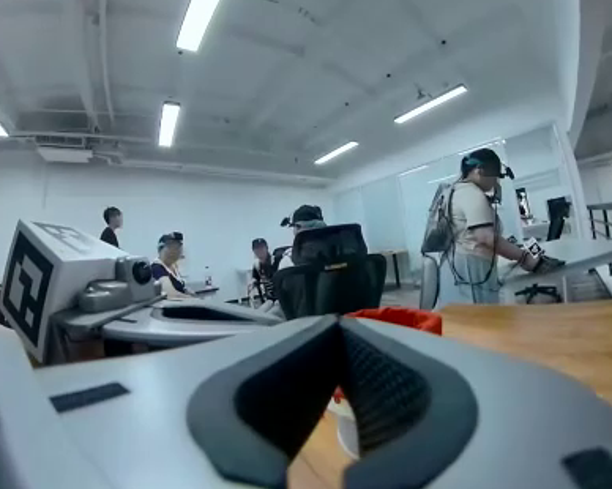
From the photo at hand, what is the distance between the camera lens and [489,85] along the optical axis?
271.7cm

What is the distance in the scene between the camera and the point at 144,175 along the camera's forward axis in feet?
13.797

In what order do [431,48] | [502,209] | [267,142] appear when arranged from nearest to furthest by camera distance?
1. [431,48]
2. [502,209]
3. [267,142]

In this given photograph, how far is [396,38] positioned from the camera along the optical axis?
2329 millimetres

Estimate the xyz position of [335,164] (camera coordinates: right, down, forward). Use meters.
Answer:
(0.725, -2.054, 5.885)

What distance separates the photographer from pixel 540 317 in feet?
1.685

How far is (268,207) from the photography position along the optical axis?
17.869 ft

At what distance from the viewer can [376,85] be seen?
339.0 centimetres

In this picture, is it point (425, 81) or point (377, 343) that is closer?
point (377, 343)

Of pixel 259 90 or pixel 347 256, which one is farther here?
pixel 259 90

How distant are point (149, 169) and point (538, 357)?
5570 mm

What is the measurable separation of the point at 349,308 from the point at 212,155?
15.416 ft

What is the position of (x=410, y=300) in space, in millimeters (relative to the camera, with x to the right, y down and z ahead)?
(1576, 901, 3442)

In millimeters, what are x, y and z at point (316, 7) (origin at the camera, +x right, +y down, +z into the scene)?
(13, -2692, 1937)

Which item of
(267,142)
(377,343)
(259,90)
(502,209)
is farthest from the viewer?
(267,142)

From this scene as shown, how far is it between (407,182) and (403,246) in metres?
1.324

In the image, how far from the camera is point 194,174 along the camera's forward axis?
470.1 cm

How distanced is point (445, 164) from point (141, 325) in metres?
4.647

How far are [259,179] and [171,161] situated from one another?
193.4cm

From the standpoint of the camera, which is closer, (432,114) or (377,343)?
(377,343)

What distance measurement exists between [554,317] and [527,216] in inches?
165.83

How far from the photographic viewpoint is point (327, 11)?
78.86 inches

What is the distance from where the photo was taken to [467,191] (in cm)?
109.9
